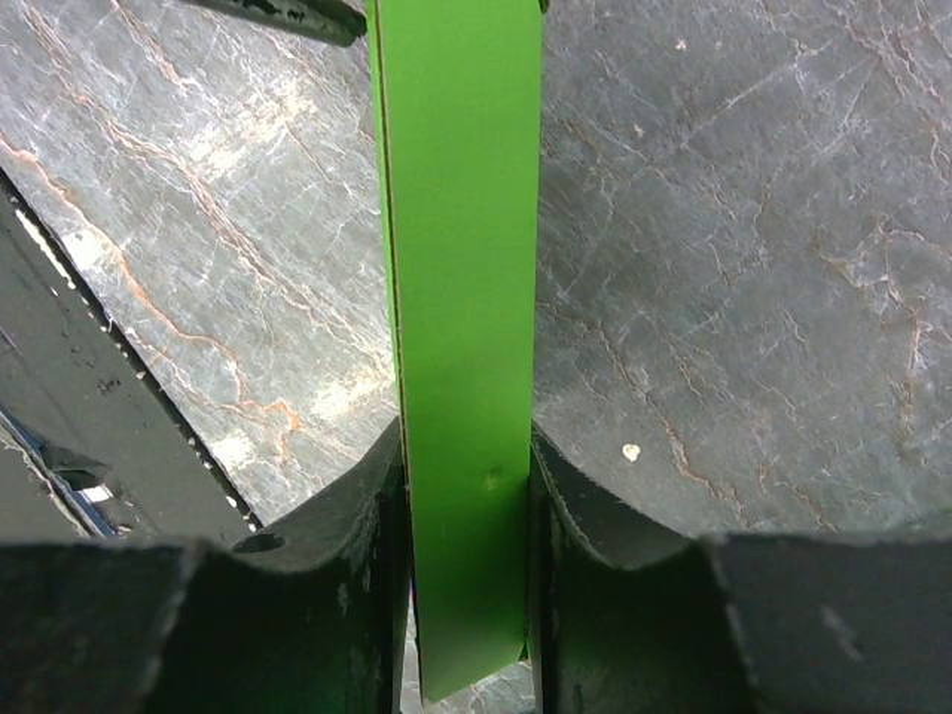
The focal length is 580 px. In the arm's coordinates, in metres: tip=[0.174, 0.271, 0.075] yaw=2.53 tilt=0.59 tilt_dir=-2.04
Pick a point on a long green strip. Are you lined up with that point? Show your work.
Long green strip: pixel (457, 63)
Going straight down, the gripper lands at: (464, 429)
Error right in the picture ~ 0.004 m
Error up in the picture ~ 0.076 m
Picture right, in the arm's axes = (cos(yaw), sin(yaw)) = (cos(2.53), sin(2.53)) = (-0.819, 0.574)
Picture up, in the arm's axes = (-sin(yaw), cos(yaw)) = (-0.574, -0.819)
Move = error right * picture right + error up * picture up = 0.004 * (-0.819, 0.574) + 0.076 * (-0.574, -0.819) = (-0.047, -0.060) m
New position = tip + move = (0.174, 0.271) + (-0.047, -0.060) = (0.127, 0.211) m
Distance to move = sqrt((-0.047)**2 + (-0.060)**2) = 0.076 m
Lined up (within 0.02 m)? 0.076 >= 0.02, so no
